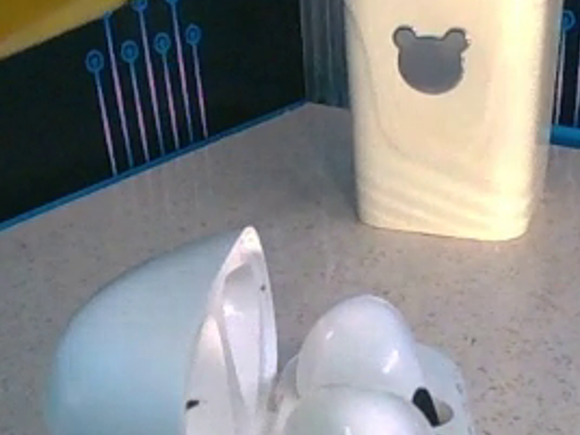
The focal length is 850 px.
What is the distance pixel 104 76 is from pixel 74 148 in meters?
0.06

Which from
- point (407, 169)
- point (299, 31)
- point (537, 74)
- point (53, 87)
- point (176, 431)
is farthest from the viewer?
point (299, 31)

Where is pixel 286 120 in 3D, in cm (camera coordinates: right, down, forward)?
(-0.2, -9.2, 80.7)

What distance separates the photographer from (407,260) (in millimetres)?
523

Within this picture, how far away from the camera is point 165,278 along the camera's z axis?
7.2 centimetres

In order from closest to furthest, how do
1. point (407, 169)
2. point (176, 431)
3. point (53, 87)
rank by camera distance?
point (176, 431) < point (407, 169) < point (53, 87)

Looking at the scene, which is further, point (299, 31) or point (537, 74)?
point (299, 31)

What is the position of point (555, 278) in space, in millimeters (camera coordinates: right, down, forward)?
(157, 36, 488)

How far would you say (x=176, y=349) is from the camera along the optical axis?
0.06 meters

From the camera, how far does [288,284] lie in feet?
1.65

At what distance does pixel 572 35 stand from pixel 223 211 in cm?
35.7

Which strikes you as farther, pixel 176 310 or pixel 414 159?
pixel 414 159

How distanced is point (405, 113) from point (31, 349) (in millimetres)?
257

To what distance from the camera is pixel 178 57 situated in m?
0.76

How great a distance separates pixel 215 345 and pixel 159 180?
24.48 inches

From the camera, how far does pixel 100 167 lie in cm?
72.0

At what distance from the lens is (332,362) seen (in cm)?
7.9

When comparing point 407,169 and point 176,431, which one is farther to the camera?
point 407,169

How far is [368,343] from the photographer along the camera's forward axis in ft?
0.26

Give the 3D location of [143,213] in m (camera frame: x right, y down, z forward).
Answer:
(-0.104, -0.003, 0.622)

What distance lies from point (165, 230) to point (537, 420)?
1.009 ft

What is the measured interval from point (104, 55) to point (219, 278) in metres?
0.66

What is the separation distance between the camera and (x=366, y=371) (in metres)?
0.08
